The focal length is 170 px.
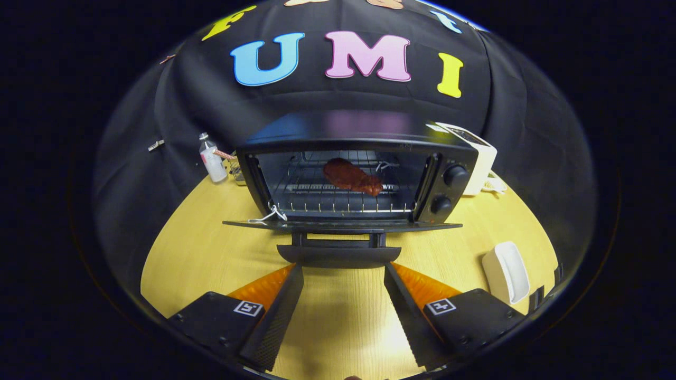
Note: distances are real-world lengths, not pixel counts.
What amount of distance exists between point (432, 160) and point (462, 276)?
0.220 m

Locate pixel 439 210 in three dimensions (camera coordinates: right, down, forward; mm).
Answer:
(147, 24, 237)

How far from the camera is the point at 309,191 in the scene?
0.340m

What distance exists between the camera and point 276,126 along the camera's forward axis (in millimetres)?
239

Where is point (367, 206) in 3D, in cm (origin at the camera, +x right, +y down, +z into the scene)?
(4.4, 2.0, 31.2)

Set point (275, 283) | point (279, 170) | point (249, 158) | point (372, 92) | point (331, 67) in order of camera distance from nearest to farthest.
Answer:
point (275, 283)
point (249, 158)
point (279, 170)
point (331, 67)
point (372, 92)

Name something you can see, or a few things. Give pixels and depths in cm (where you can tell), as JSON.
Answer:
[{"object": "white appliance", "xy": [484, 164], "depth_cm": 29.7}, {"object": "wire rack", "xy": [327, 203]}, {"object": "black toaster oven", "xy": [359, 142], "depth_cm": 18.0}, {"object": "small white rectangular dish", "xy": [506, 272]}, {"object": "clear bottle", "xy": [213, 158]}]

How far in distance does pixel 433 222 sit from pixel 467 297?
0.213 metres

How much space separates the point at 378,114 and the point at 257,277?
0.390 m

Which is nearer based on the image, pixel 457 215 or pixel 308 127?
pixel 308 127

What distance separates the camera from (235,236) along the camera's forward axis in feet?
0.932

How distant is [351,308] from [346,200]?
217 mm

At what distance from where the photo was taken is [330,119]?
261 mm

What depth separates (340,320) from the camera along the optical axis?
170mm

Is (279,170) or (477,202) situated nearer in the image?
(279,170)

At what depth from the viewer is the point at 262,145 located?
0.605 feet

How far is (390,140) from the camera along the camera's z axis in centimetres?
17.8

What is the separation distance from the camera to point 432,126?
0.794ft
